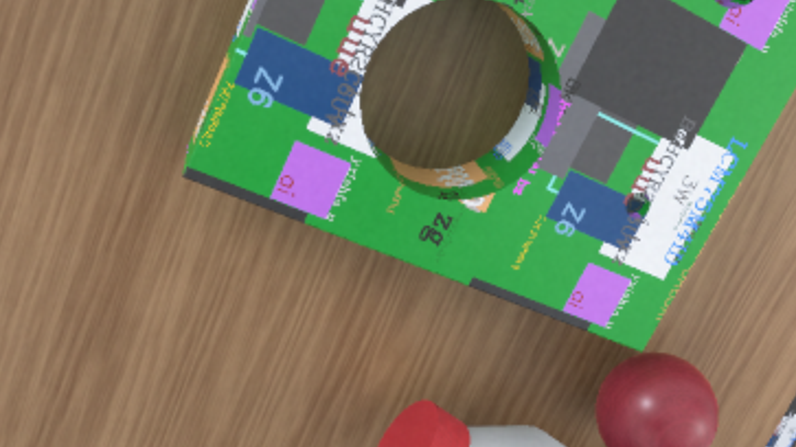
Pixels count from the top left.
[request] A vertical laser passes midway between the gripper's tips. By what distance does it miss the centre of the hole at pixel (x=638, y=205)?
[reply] 70 mm
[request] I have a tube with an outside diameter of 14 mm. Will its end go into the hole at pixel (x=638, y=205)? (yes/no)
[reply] No
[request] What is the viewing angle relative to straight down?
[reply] 22 deg
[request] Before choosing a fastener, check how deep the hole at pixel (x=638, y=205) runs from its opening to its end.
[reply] 4 mm
